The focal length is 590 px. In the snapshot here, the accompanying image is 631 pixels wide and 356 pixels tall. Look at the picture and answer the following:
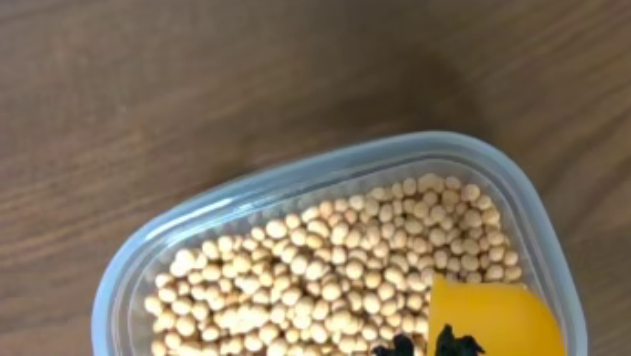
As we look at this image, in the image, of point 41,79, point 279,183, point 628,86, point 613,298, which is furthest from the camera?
point 41,79

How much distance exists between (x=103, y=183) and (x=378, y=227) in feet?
0.463

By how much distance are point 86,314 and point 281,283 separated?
11.1 centimetres

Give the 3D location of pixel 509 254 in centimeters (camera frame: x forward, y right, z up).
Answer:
(21.4, 7.3, -2.9)

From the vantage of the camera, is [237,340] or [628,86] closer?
[237,340]

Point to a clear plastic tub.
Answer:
(128, 280)

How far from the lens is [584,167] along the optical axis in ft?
0.890

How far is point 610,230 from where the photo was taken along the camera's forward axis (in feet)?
0.865

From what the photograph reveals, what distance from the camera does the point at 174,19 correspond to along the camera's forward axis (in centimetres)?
31.0

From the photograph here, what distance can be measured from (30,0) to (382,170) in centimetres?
21.2

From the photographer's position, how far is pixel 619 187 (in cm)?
26.7

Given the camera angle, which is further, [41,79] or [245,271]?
[41,79]

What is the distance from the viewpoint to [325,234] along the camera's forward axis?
228 mm

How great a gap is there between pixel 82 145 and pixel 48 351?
0.095 metres

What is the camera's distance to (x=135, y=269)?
0.704 ft

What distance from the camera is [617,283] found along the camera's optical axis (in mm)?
258

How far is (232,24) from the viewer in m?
0.306

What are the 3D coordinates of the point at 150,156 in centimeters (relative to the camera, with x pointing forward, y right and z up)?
(29.7, -7.6, 1.0)

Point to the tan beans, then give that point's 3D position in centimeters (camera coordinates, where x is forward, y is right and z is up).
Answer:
(292, 318), at (22.0, -0.7, -5.1)
